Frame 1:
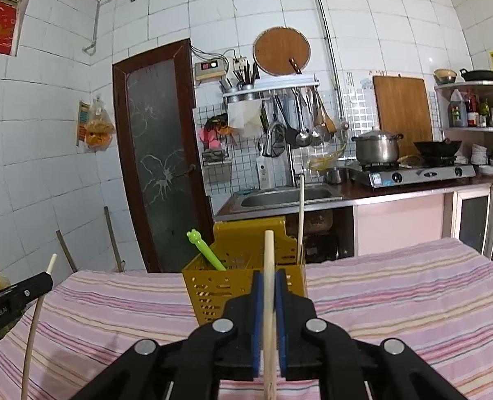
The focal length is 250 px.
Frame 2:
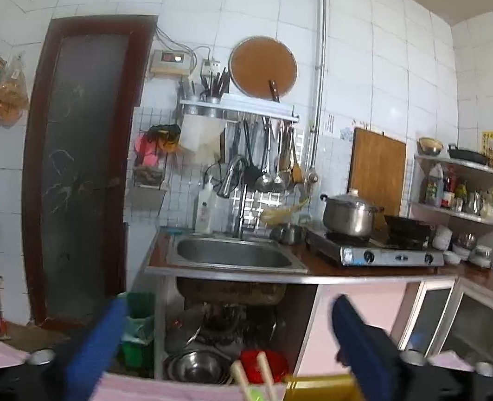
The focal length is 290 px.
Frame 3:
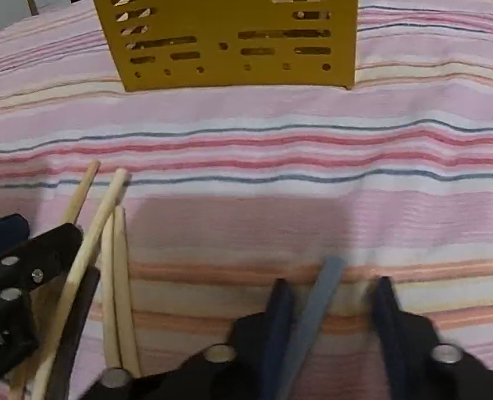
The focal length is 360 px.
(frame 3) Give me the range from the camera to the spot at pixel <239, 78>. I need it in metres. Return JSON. {"value_m": 0.20}
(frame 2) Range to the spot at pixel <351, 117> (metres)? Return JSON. {"value_m": 1.58}
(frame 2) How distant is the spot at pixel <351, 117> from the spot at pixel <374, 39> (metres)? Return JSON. {"value_m": 0.65}
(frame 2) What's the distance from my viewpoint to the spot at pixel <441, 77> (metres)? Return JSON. {"value_m": 1.74}
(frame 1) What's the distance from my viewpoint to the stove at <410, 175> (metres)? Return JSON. {"value_m": 1.04}
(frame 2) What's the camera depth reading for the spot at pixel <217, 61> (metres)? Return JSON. {"value_m": 1.37}
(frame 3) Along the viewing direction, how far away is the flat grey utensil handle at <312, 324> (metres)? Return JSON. {"value_m": 0.11}
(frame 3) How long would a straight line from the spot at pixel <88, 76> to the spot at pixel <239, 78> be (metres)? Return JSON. {"value_m": 0.13}
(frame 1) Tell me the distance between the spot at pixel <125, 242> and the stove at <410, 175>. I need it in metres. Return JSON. {"value_m": 2.00}
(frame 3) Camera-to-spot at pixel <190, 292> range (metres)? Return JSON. {"value_m": 0.13}
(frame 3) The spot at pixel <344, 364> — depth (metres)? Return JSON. {"value_m": 0.10}
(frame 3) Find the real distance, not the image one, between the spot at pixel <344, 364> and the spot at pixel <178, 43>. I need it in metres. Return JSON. {"value_m": 0.18}
